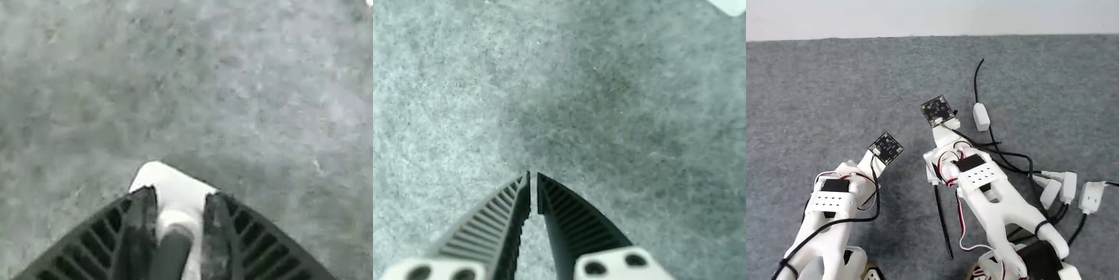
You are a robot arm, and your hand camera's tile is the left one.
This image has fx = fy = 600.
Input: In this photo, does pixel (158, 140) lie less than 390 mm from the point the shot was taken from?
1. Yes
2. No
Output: 1. Yes
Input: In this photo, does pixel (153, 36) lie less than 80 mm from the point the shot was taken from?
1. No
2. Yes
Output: 1. No
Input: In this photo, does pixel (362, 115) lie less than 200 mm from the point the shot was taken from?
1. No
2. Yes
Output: 2. Yes
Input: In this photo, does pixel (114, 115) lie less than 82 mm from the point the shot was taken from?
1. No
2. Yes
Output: 1. No
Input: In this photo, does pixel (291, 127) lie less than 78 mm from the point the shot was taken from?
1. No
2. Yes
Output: 1. No
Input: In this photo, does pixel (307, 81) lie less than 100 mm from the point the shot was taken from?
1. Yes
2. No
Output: 2. No
